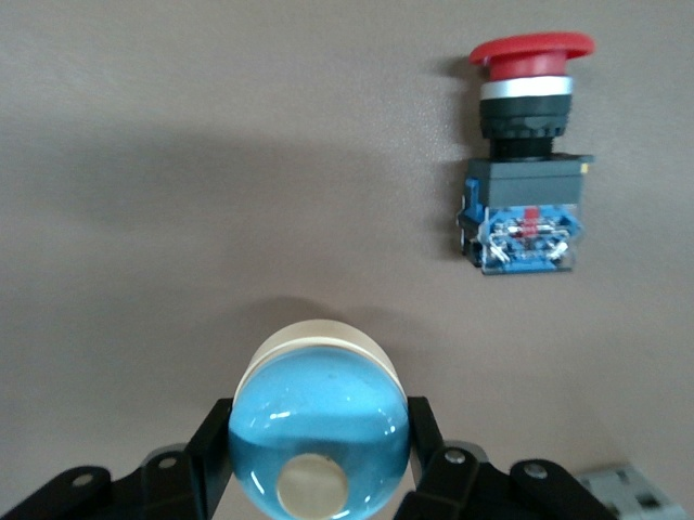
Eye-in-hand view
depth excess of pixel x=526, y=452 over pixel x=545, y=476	10 centimeters
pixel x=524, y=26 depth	16 centimeters
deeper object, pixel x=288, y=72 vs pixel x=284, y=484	pixel x=288, y=72
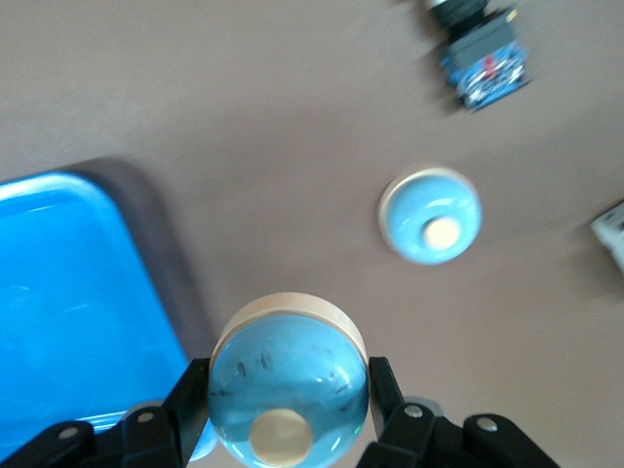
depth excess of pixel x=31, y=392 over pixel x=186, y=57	11 centimeters
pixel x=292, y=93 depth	24 centimeters
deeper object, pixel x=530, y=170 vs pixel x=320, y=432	pixel x=530, y=170
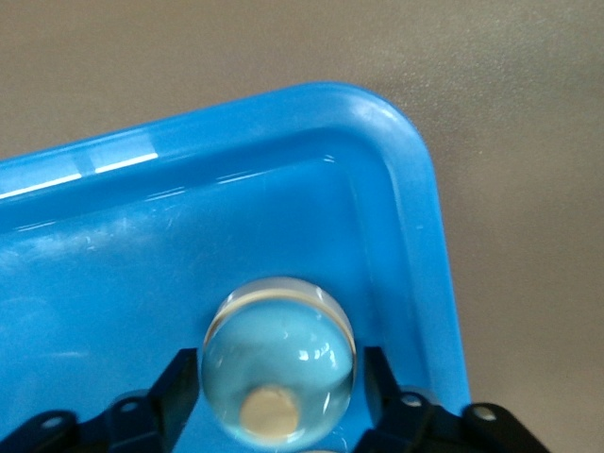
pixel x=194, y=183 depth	15 centimeters
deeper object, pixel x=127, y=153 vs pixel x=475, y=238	pixel x=475, y=238
